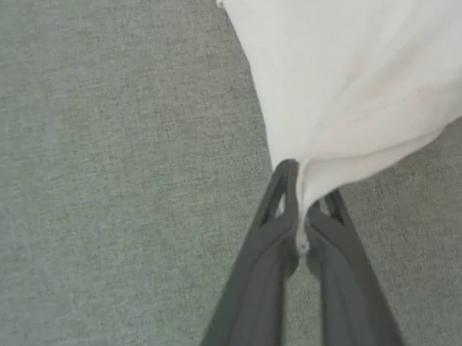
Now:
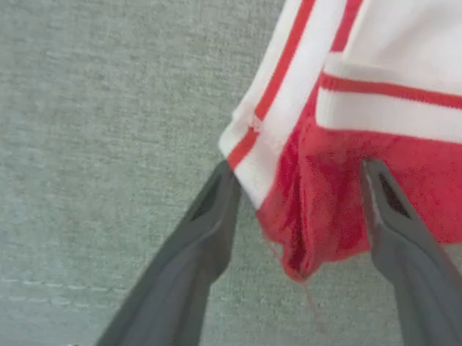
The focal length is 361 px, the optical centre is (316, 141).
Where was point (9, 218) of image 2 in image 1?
out of view
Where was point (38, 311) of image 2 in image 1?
out of view
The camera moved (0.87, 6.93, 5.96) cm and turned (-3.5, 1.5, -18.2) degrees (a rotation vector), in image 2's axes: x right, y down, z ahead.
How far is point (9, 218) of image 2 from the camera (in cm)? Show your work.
Same point in image 1: out of view, so can't triangulate
Depth ≈ 9.8 cm
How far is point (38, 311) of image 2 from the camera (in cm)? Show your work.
Same point in image 1: out of view, so can't triangulate
Depth ≈ 10.2 cm
